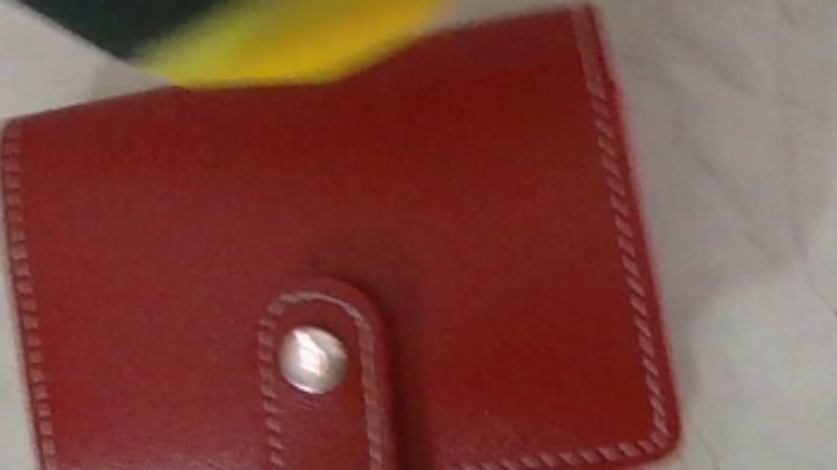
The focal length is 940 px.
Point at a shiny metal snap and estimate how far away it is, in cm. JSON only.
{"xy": [313, 359], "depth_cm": 14.3}
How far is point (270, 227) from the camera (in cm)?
15.1
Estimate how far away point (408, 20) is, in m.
0.084
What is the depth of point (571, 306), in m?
0.142
